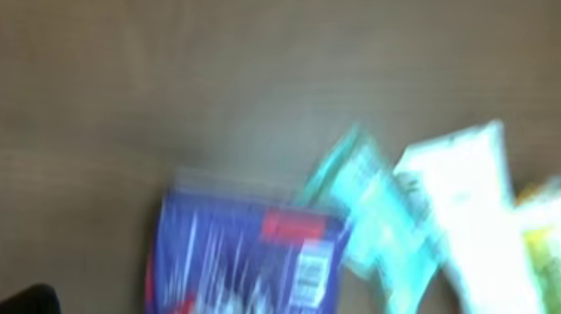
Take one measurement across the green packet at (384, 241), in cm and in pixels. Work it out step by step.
Real size: about 12.5 cm
Opposite edges: (327, 157), (422, 295)
Apparent size = sqrt((422 - 327)^2 + (295 - 157)^2) = 168 px
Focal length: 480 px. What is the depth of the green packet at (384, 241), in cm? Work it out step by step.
Distance = focal length * real size / apparent size = 480 * 12.5 / 168 = 35.7 cm
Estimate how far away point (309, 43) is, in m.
0.391
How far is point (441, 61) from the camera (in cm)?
41.3
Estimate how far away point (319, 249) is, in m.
0.302
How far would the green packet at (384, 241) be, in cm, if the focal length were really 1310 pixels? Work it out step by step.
Distance = focal length * real size / apparent size = 1310 * 12.5 / 168 = 97.5 cm
